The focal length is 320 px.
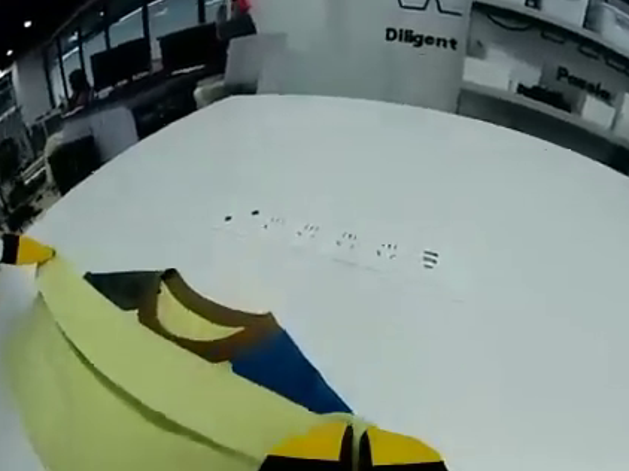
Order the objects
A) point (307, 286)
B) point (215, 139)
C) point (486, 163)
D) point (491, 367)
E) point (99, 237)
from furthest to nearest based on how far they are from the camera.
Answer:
point (215, 139) > point (486, 163) > point (99, 237) > point (307, 286) > point (491, 367)

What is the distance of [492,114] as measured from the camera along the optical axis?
1.847 metres

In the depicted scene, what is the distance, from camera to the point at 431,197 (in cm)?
38.0

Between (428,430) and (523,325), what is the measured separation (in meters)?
0.131

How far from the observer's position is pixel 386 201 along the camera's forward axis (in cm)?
37.3

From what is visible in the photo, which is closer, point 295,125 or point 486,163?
point 486,163

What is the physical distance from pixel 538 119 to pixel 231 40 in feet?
7.377

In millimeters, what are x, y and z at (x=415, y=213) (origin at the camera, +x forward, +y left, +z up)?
(351, -115, 27)

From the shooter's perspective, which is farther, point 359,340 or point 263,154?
point 263,154

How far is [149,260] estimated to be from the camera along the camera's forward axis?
1.040ft

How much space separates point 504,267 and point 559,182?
323mm

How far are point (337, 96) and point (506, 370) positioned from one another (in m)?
2.417

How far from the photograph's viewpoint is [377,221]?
34.1 centimetres

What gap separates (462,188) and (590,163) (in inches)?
20.27

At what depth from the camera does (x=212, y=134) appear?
632 millimetres

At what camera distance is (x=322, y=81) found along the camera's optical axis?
2.287m

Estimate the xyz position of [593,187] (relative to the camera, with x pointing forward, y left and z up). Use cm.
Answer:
(43.8, -54.3, 12.6)

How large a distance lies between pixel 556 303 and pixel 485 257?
0.090 meters

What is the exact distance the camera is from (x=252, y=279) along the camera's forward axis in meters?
0.281

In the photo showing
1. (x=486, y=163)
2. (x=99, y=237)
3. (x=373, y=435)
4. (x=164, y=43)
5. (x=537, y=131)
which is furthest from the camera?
(x=164, y=43)

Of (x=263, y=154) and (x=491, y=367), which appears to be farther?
(x=263, y=154)

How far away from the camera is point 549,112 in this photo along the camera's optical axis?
1297mm

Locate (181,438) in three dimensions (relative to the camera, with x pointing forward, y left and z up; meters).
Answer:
(0.156, 0.090, -0.123)
